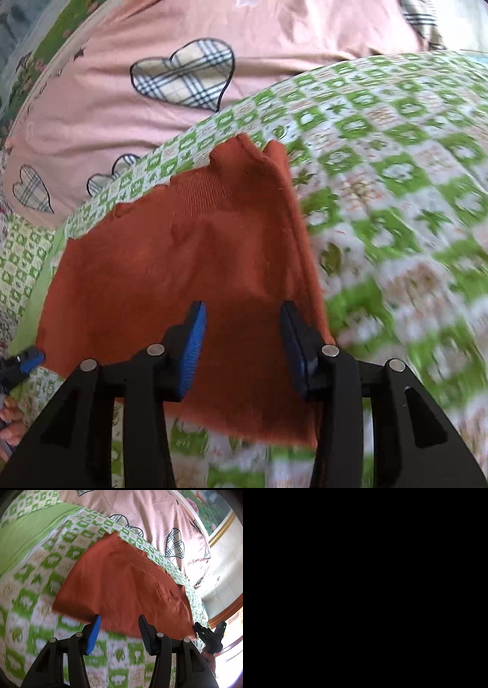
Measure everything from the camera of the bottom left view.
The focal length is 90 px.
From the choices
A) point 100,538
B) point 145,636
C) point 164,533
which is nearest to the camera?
point 145,636

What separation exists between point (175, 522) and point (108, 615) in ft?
1.837

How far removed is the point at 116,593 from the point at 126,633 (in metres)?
0.077

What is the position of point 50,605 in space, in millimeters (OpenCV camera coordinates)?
(-102, 18, 111)

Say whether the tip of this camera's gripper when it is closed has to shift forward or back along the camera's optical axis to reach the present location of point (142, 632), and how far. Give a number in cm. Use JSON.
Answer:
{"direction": "back", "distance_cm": 3.6}

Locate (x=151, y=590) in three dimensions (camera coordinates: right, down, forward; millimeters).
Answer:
(87, -5, 242)

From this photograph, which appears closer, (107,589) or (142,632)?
(142,632)

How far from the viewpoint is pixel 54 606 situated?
0.112 metres

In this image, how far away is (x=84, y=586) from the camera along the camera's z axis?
0.478ft

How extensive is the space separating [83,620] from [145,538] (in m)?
0.501

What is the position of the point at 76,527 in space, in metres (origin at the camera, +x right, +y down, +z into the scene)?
(-0.135, -0.204, 0.221)

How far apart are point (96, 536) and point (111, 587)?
0.195 metres

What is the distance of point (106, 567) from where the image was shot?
7.59 inches

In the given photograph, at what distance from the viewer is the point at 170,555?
50.6cm

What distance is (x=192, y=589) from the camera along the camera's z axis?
0.612 meters

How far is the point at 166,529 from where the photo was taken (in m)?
0.380

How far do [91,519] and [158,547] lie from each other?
0.396m

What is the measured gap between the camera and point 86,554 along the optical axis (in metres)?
0.173

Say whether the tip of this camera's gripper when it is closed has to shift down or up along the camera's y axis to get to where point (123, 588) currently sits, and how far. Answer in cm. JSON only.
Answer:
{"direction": "up", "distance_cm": 4.2}

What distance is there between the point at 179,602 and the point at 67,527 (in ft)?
1.594

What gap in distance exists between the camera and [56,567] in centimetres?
14.5

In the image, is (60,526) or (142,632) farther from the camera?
(60,526)

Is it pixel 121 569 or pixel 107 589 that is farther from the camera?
pixel 121 569

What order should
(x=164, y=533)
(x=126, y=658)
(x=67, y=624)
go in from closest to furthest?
1. (x=67, y=624)
2. (x=126, y=658)
3. (x=164, y=533)

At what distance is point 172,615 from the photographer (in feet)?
0.841

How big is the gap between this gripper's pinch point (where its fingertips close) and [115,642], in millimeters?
49

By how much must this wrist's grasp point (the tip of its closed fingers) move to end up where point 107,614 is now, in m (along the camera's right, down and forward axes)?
(-0.019, 0.001, 0.019)
